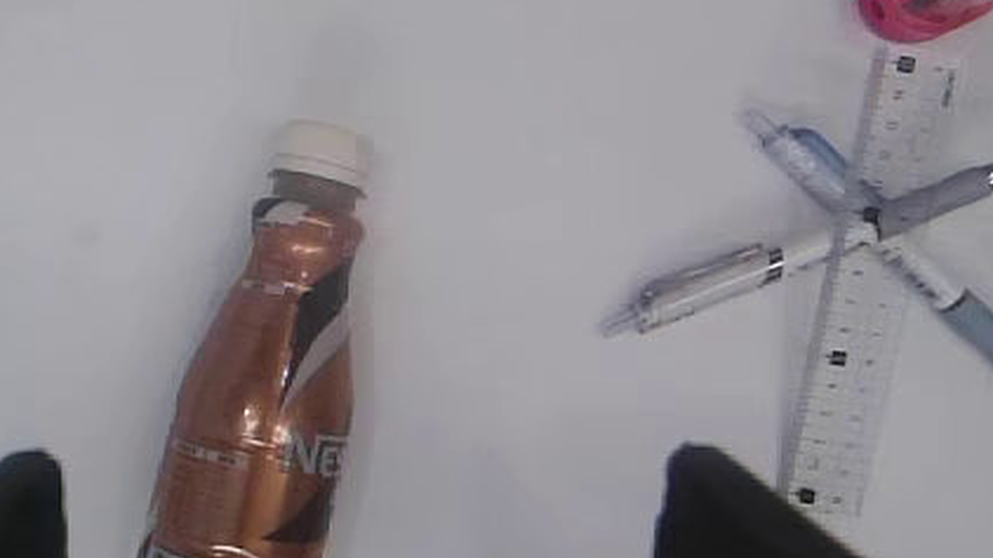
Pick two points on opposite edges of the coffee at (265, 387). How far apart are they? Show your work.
Physical size ~ 5.4 cm
Edge pixels: (187, 368), (351, 408)
Size in the image = sqrt((351 - 187)**2 + (408 - 368)**2) = 169 px
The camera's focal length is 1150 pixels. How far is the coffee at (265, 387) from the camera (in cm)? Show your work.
Distance from the camera = focal length * physical size / size in the image = 1150 * 5.4 / 169 = 36.7 cm
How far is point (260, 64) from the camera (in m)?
0.413
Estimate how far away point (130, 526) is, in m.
0.403
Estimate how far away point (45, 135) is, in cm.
41.1
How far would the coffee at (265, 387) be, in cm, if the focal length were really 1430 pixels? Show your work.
Distance from the camera = focal length * physical size / size in the image = 1430 * 5.4 / 169 = 45.7 cm
